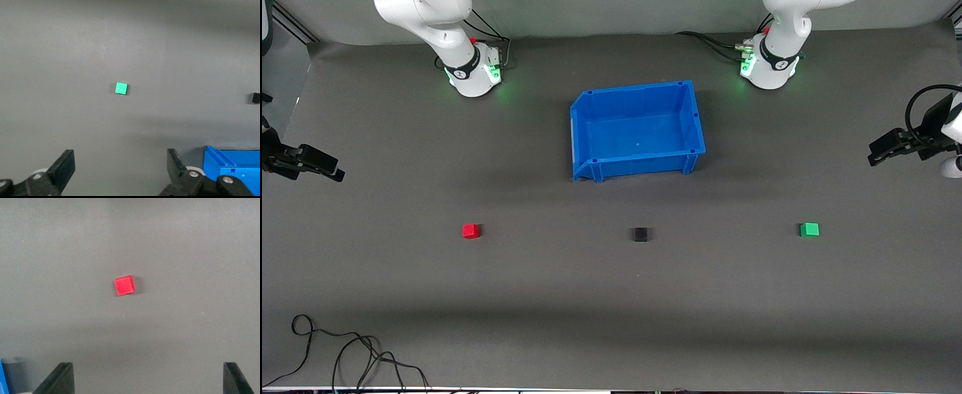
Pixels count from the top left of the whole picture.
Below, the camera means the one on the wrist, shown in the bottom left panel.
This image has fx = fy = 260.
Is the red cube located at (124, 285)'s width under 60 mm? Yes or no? Yes
